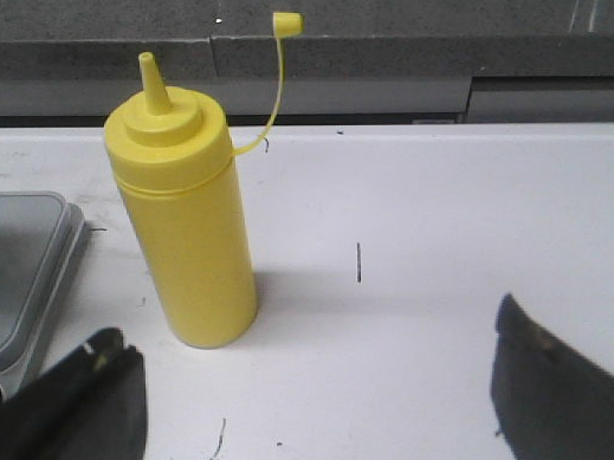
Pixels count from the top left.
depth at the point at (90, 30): 498 mm
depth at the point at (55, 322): 402 mm
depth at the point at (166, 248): 313 mm
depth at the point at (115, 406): 103 mm
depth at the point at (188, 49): 486 mm
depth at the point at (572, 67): 489 mm
